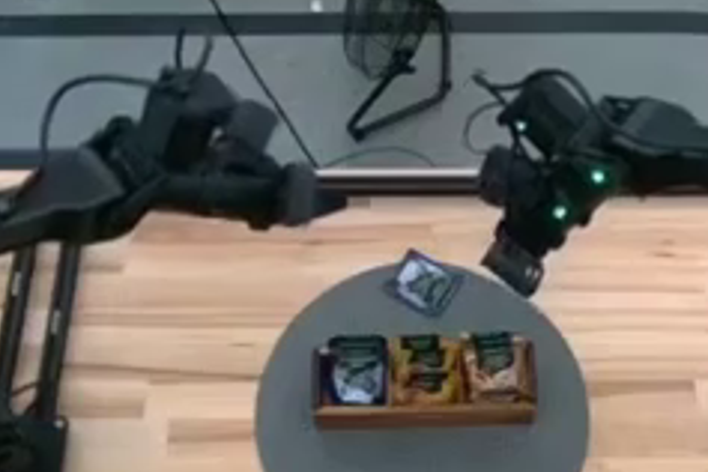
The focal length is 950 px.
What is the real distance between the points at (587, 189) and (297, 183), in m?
0.272
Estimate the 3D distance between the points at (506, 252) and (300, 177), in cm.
21.1
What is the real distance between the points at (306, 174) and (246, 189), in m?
0.073
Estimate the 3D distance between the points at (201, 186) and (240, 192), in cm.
3.7
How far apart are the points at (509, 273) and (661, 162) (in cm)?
18.4
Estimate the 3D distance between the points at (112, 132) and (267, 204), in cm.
15.2
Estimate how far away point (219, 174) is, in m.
0.865
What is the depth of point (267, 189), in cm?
88.9
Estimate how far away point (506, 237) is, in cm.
92.8
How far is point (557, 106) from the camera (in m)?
0.863
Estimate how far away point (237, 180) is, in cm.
87.4
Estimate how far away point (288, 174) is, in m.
0.836
